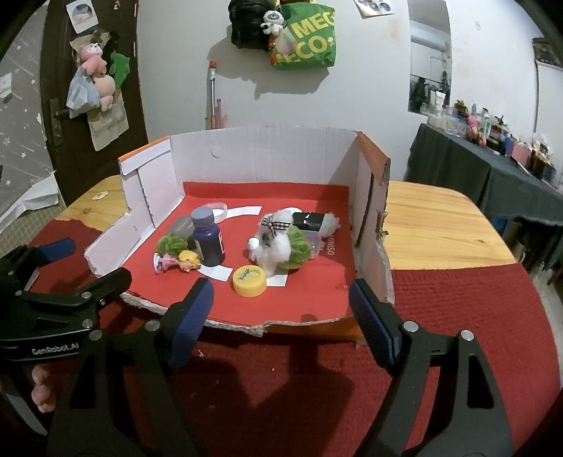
How wide is the yellow lid at (249,280), for grasping purposes? (Unit: inches) Digits only.
1.1
how far is it the green fluffy ball at (299,256) to the cardboard box at (270,153)
(Unit: inches) Digits only.
6.3
Do you think the cardboard box at (270,153) or the yellow lid at (249,280) is closer to the camera?
yellow lid
If you stretched a string from the dark blue bottle at (208,238) straight to the yellow lid at (249,280), how long would it be? (Unit: inches) Digits only.
2.2
What's the z-distance of the dark blue bottle at (208,238) from the camera? (Unit: inches) Digits only.
7.7
